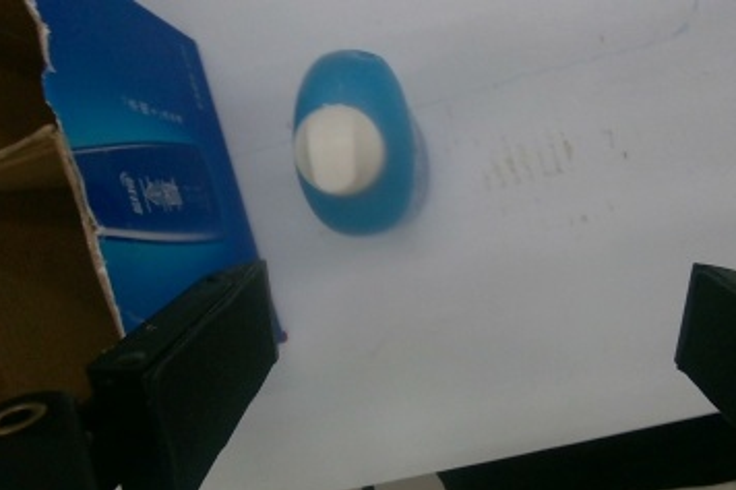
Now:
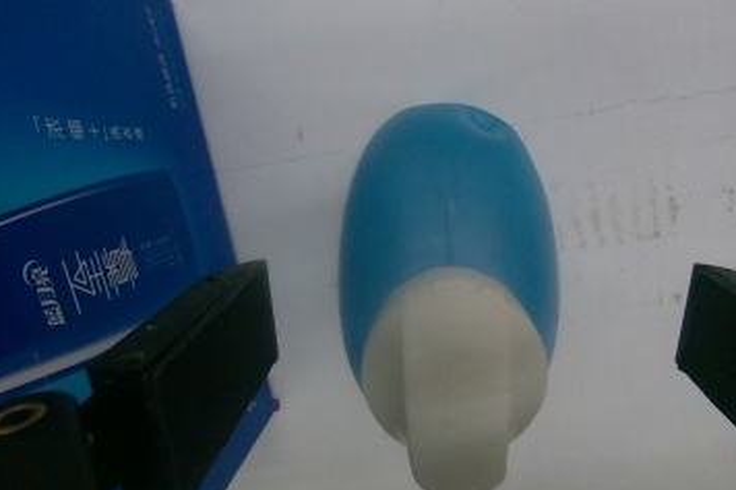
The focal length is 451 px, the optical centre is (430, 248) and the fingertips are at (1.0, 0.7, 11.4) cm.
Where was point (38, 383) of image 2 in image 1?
[130, 241]
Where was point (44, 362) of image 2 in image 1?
[132, 229]
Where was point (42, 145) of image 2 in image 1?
[125, 113]
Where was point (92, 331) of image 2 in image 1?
[153, 220]
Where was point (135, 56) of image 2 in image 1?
[175, 74]
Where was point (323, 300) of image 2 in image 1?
[312, 246]
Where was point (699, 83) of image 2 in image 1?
[570, 56]
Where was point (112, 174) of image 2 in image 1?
[163, 136]
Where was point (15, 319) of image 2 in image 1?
[115, 201]
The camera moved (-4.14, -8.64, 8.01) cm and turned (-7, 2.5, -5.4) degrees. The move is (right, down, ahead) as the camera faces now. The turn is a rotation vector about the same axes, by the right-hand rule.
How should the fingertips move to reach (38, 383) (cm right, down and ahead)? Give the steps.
In image 1: (130, 241)
Lens distortion: small
With the camera's turn undone = (130, 241) rotated by (7, -2.5, 5.4) degrees = (101, 154)
Parallax in y = 154 - 383 = -229 px
Pixels from centre = 154 - 248 = -94 px
Depth = (focal length * move down - pixels from centre * move ahead) / parallax = (451 * (-8.64) - (-94) * 8.01) / (-229) = (-3896.64 - (-752.94)) / (-229) = -3143.7 / (-229) = 13.7 cm
Right of the camera = (x - centre x) * depth / focal length = (38 - 430) * 13.7 / 451 = -11.9 cm
Down from the camera = (y - centre y) * depth / focal length = (383 - 248) * 13.7 / 451 = 4.1 cm
Offset = (right, down, depth) - fingertips = (-11.9, 4.1, 13.7) - (1.0, 0.7, 11.4) = (-12.9, 3.4, 2.3) cm
Between the fingers? no
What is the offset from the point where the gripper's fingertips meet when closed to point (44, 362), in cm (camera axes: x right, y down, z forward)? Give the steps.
In image 1: (132, 229)
Lens distortion: small
With the camera's turn undone = (132, 229) rotated by (7, -2.5, 5.4) degrees = (103, 141)
Parallax in y = 141 - 362 = -221 px
Pixels from centre = 141 - 248 = -107 px
Depth = (focal length * move down - pixels from centre * move ahead) / parallax = (451 * (-8.64) - (-107) * 8.01) / (-221) = (-3896.64 - (-857.07)) / (-221) = -3039.57 / (-221) = 13.8 cm
Right of the camera: about -12.0 cm
Down from the camera: about 3.5 cm
Offset = (right, down, depth) - fingertips = (-12.0, 3.5, 13.8) - (1.0, 0.7, 11.4) = (-13.0, 2.8, 2.4) cm
Between the fingers? no
